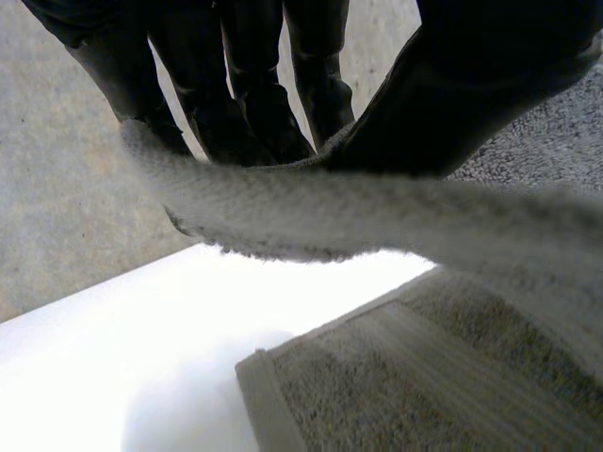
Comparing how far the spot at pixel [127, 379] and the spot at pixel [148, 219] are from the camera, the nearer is the spot at pixel [127, 379].
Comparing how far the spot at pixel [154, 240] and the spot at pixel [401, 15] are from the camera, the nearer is the spot at pixel [154, 240].
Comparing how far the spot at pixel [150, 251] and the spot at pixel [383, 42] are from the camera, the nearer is the spot at pixel [150, 251].
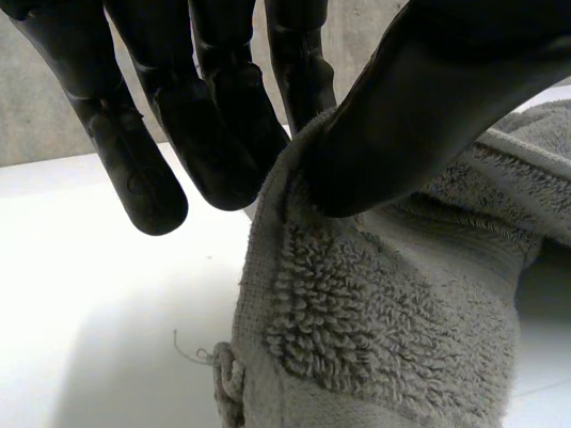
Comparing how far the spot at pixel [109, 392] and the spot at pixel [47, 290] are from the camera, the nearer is the spot at pixel [109, 392].
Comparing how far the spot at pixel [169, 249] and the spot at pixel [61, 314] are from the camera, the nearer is the spot at pixel [61, 314].
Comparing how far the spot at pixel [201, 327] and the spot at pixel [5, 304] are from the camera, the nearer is the spot at pixel [201, 327].
